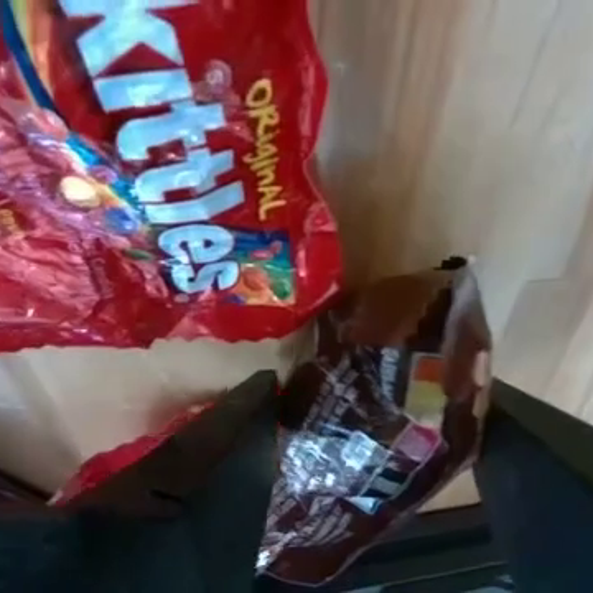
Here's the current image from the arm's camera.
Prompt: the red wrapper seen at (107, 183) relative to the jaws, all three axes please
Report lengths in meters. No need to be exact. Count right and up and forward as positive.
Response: (-0.04, 0.05, -0.03)

